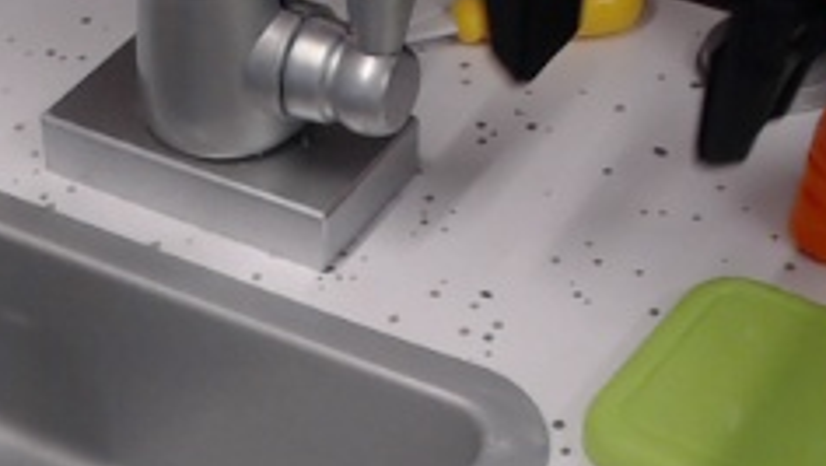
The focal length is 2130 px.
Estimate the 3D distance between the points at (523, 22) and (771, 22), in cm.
6.8
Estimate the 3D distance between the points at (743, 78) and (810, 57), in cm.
2.5
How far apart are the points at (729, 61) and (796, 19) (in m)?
0.019
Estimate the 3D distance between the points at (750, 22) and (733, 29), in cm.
0.5
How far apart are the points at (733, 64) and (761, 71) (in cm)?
0.7
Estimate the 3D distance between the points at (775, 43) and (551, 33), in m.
0.074
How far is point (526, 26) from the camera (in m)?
0.501
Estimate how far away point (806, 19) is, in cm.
45.8
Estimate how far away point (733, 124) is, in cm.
47.7
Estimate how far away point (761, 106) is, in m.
0.470
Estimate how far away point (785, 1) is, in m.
0.450
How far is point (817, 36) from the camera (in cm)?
45.9
